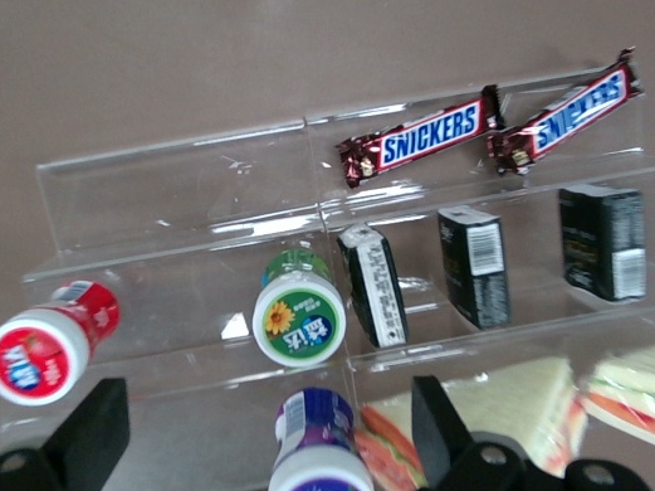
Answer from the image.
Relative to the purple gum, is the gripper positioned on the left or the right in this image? left
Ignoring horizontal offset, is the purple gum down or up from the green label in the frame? down
